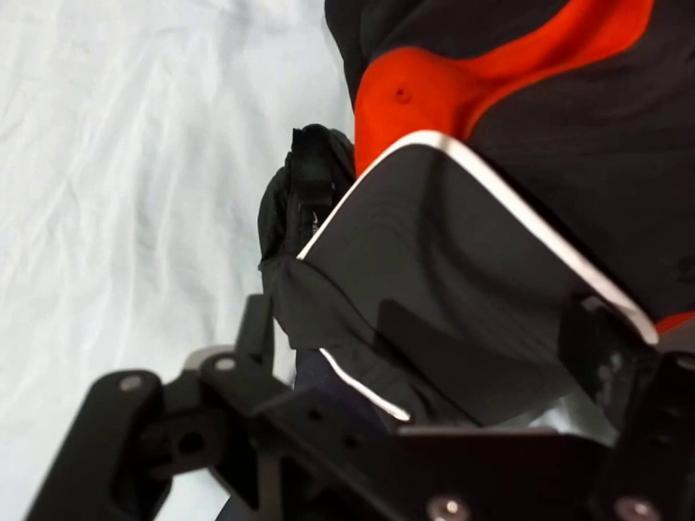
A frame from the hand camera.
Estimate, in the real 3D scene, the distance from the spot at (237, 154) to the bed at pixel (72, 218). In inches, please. Approx. 9.4 in
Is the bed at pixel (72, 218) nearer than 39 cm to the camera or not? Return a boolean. False
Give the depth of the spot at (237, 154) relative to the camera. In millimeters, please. Approx. 426 mm
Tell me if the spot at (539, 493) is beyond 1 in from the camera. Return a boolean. True
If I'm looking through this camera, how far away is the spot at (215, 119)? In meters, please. Approx. 0.443 m
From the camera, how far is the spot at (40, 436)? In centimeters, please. Approx. 54.7 cm
